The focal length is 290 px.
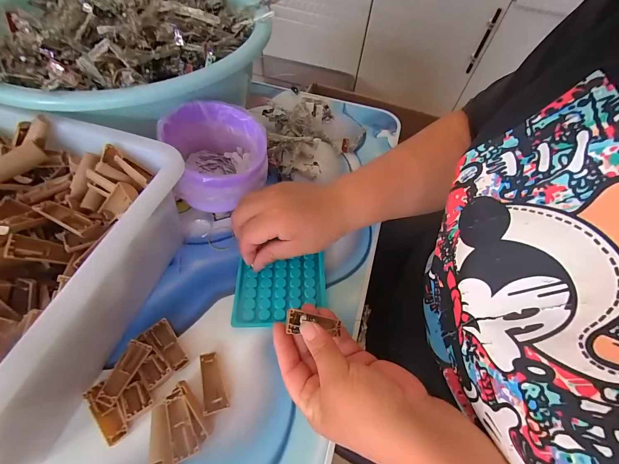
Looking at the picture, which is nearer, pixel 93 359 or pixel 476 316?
pixel 476 316

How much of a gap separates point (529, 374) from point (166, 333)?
0.284 metres

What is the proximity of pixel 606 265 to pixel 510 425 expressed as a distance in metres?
0.107

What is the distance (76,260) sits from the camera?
25.0cm

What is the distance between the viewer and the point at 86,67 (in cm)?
30.7

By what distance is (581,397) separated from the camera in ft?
0.473

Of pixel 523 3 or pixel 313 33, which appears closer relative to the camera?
pixel 523 3

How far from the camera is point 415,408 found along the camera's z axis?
0.637ft

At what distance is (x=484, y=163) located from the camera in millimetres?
228

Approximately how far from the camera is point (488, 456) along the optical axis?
7.25 inches

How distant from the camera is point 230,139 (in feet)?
1.186

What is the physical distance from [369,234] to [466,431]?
0.642 feet

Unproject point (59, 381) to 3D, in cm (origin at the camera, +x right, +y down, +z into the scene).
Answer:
(-20.2, 12.1, 23.5)

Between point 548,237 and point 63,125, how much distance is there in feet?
1.348

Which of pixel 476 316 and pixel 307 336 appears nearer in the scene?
pixel 476 316

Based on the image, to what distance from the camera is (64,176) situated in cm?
28.5

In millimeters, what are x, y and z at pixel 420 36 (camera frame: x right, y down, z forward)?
(406, -718, 1067)

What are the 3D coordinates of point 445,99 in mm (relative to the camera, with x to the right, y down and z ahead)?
(598, -584, 1280)

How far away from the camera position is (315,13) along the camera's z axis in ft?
3.318

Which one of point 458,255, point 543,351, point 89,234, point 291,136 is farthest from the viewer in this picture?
point 291,136

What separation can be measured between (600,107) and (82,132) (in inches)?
15.92

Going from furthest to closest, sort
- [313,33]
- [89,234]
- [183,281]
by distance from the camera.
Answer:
[313,33] → [183,281] → [89,234]

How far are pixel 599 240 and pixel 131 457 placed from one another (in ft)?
1.209
